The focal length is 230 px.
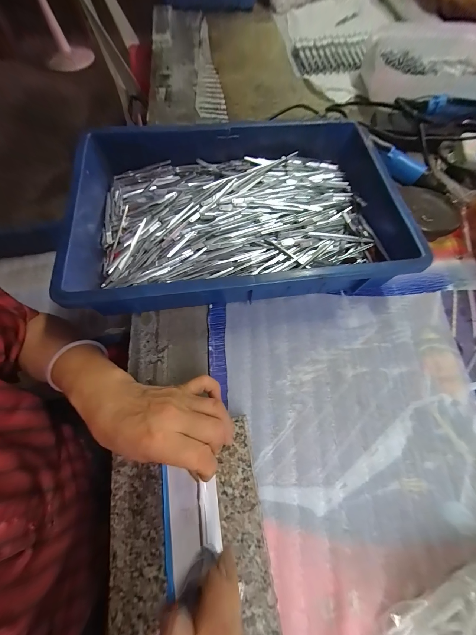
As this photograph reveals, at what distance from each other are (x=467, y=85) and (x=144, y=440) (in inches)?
32.76

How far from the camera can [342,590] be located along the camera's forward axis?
0.22m

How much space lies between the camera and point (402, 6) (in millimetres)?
734

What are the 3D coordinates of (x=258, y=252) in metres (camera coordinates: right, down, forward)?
(0.030, -0.093, 0.324)

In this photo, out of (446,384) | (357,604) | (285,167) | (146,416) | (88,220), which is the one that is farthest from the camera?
(285,167)

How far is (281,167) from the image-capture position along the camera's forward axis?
1.261 feet

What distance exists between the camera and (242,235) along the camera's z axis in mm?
328

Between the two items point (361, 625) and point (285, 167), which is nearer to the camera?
point (361, 625)

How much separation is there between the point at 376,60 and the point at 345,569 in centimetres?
81.0

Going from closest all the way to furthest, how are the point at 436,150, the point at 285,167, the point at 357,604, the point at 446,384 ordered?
1. the point at 357,604
2. the point at 446,384
3. the point at 285,167
4. the point at 436,150

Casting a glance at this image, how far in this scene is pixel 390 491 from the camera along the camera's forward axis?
248 mm

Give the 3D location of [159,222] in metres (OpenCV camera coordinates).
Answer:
(-0.117, -0.142, 0.342)

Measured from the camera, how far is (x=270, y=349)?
0.30 m

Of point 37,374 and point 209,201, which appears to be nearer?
point 37,374

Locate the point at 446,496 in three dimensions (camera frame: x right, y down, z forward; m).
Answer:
(0.224, 0.191, 0.247)

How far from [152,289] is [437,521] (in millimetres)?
382

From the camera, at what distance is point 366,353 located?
11.94 inches

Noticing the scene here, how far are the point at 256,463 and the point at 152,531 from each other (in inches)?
4.38

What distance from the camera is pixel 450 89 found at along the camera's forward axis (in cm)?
46.4

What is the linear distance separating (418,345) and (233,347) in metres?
0.25

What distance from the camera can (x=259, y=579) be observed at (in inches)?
7.77

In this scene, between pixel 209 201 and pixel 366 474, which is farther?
pixel 209 201

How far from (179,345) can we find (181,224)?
0.588 feet
